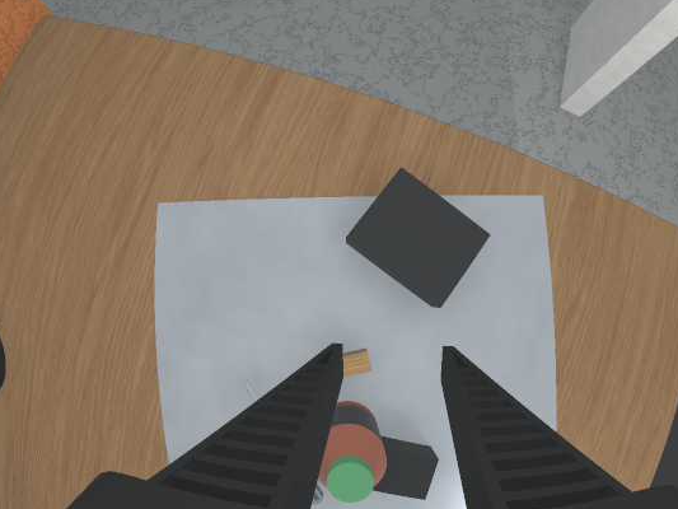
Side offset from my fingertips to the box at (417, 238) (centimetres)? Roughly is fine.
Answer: 2 centimetres to the right
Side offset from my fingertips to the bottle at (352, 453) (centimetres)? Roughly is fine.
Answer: 3 centimetres to the left
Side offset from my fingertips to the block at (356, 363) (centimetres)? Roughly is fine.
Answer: 3 centimetres to the left
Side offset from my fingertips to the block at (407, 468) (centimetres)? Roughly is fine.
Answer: 1 centimetre to the right
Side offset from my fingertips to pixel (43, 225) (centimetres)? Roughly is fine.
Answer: 39 centimetres to the left
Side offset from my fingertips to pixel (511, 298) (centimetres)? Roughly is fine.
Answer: 11 centimetres to the right
